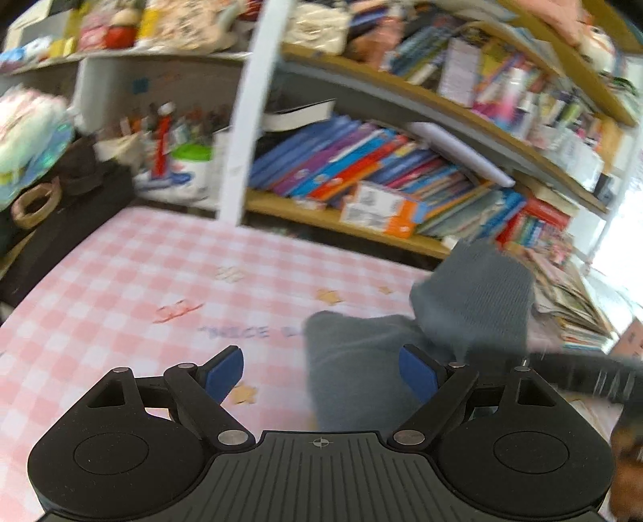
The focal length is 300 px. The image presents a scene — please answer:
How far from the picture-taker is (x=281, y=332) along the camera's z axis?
32.5cm

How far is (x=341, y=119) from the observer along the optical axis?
1.657 ft

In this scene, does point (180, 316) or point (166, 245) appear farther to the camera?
point (166, 245)

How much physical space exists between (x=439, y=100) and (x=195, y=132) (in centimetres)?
48.3

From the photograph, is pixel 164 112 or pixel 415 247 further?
pixel 415 247

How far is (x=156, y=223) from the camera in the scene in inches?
17.07

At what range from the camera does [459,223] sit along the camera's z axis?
624mm

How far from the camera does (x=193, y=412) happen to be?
6.6 cm

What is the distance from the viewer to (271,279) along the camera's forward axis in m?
0.40

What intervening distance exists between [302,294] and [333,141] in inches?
12.13

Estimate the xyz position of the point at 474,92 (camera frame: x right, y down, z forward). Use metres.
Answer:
(0.299, -0.360, 0.449)

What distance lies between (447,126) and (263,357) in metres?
0.61

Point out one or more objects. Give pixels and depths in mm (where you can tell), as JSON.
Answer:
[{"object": "pink checked cloth", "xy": [140, 288], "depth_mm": 307}, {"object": "grey garment", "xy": [362, 362]}]

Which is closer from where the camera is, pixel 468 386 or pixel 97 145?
pixel 468 386

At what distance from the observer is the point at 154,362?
23.8cm

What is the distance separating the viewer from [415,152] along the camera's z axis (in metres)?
0.54

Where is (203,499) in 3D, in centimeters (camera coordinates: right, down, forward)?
(-2.1, 4.0, 3.9)

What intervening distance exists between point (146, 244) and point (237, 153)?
0.20 metres
